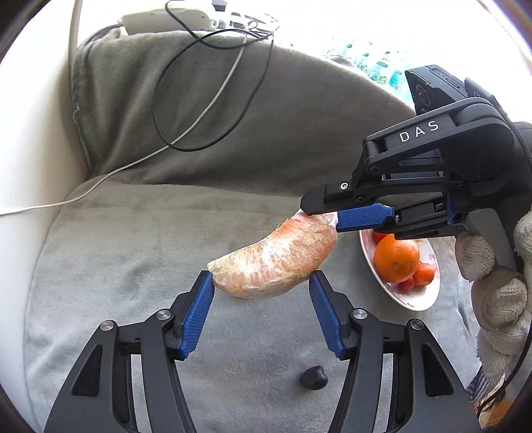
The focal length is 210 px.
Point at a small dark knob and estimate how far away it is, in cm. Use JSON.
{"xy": [315, 379], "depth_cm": 13.5}
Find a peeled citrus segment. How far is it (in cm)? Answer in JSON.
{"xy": [266, 268], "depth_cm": 11.3}
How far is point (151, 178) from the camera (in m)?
0.26
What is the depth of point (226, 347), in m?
0.15
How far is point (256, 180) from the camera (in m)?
0.30
